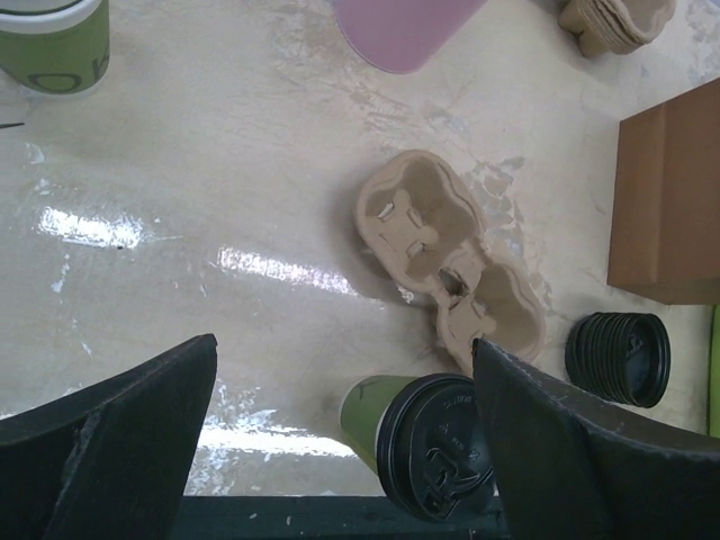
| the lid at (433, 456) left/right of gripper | right |
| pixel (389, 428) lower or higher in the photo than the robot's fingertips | lower |
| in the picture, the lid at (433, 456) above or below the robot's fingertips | below |
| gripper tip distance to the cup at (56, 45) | 0.228 m |
